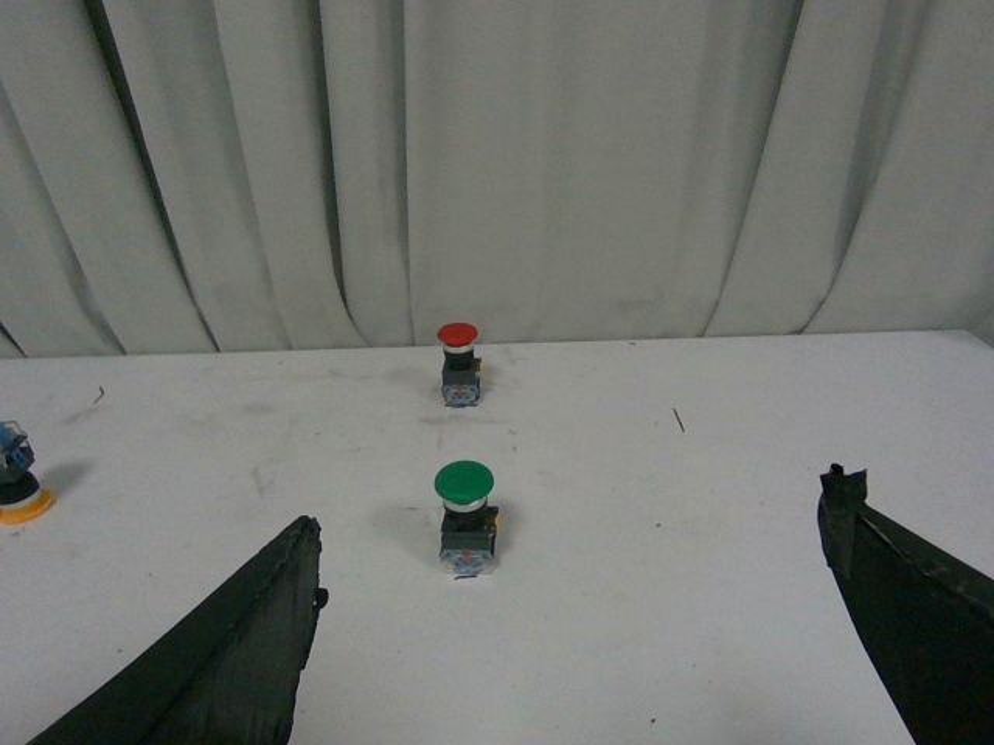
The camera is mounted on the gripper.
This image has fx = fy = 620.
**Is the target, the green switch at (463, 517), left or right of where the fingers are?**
left

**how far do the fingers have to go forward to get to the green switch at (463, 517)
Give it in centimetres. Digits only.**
22.4

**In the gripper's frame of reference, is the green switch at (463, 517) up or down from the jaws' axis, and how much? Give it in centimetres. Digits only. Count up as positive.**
-20.6

